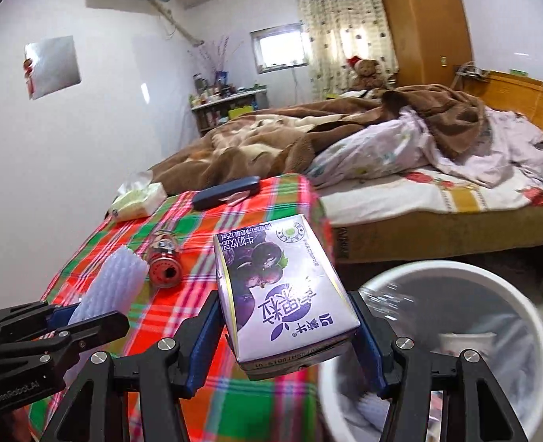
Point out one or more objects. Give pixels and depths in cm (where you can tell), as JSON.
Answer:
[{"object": "purple milk carton", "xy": [283, 286], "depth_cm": 9.8}, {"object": "white trash bin", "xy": [517, 302]}]

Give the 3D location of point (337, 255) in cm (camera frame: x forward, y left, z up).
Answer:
(62.5, -17.3, -9.0)

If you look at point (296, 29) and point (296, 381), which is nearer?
point (296, 381)

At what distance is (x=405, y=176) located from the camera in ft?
2.134

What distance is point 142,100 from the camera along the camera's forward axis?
1.564 m

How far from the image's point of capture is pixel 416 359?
59 mm

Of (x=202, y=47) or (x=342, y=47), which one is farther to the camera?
(x=202, y=47)

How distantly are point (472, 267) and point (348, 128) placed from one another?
23.75 inches

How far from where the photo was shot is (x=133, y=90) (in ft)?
4.737

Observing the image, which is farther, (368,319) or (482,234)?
(482,234)

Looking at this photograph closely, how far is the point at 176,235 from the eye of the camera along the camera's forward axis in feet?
1.365

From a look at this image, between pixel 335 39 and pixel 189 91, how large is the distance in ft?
5.236

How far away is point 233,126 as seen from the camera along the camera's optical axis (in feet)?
4.594

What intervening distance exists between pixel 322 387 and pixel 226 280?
12.7 centimetres

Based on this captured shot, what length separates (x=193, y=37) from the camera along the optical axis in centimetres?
210.2

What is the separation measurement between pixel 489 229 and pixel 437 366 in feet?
2.287

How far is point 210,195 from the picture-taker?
472 mm

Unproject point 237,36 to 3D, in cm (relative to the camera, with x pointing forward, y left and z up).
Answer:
(210.4, 40.0, 204.0)
